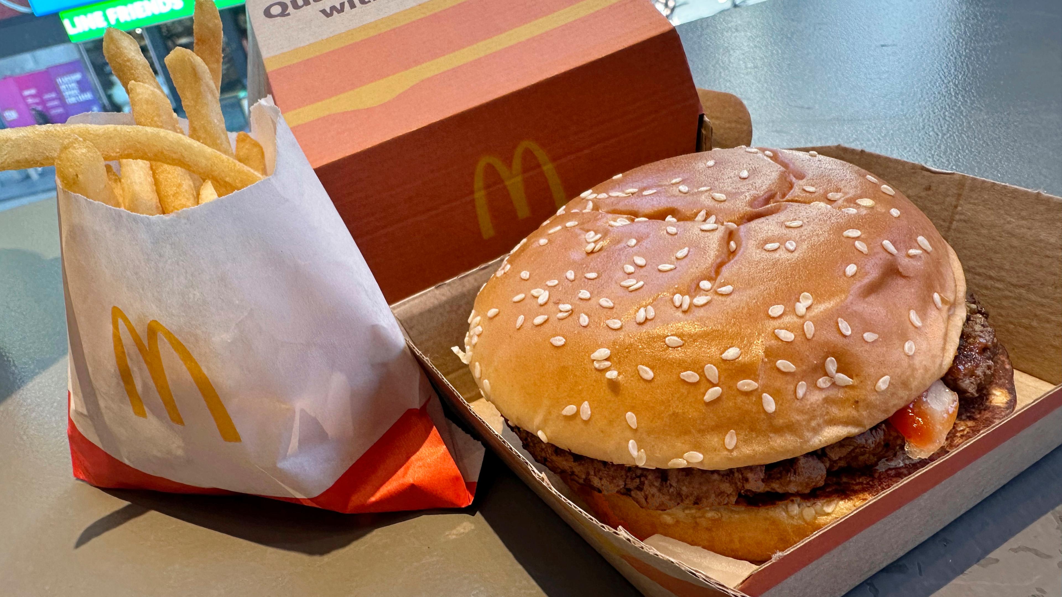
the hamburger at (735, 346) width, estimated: 0.111 m
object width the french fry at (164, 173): 0.009 m
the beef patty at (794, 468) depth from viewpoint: 0.177 m
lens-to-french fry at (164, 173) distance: 0.197 m
